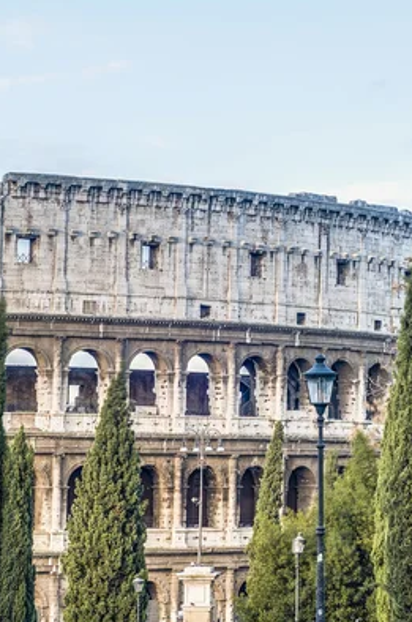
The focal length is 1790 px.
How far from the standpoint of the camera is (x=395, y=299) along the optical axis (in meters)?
66.0

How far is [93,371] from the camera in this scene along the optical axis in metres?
62.5

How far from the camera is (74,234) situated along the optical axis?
60.1 m

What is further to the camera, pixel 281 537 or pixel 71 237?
pixel 71 237

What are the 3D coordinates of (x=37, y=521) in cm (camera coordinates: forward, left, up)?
(5942, 562, -701)

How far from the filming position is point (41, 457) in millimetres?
59475

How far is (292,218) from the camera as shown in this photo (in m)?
63.4

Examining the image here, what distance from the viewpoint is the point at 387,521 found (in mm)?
30524

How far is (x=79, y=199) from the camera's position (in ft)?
197

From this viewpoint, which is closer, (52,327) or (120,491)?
(120,491)

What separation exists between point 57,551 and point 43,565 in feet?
2.22

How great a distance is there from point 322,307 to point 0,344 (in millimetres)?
20990

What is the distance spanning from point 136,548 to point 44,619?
41.6ft

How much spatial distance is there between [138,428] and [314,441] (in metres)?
6.94

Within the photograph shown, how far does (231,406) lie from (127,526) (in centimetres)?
1601

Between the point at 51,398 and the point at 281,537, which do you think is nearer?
the point at 281,537

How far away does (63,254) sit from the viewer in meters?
59.8

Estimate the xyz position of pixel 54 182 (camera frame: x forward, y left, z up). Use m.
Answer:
(59.89, 5.08, 4.31)

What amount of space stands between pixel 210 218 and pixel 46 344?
7259 mm

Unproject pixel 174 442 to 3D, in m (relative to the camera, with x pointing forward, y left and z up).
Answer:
(60.91, 1.08, -4.49)

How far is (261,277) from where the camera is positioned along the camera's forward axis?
6256cm
